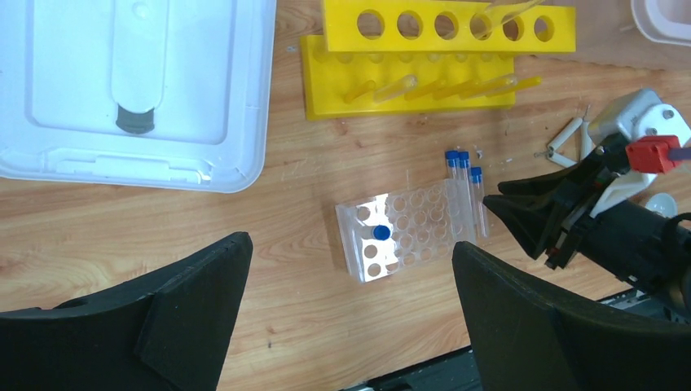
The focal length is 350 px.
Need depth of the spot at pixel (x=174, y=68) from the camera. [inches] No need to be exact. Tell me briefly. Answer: The depth of the spot at pixel (x=174, y=68) is 12 inches.
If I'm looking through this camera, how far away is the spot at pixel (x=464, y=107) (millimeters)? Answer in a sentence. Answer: The distance between the lens and the spot at pixel (x=464, y=107) is 376 millimeters.
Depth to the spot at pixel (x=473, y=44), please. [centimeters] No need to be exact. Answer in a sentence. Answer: The camera sees the spot at pixel (x=473, y=44) at a depth of 28 centimeters.
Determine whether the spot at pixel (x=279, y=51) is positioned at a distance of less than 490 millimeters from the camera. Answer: yes
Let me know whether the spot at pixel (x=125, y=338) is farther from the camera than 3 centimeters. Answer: yes
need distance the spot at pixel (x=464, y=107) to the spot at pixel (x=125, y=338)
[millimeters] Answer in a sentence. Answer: In the real scene, the spot at pixel (x=464, y=107) and the spot at pixel (x=125, y=338) are separated by 370 millimeters, point to point.
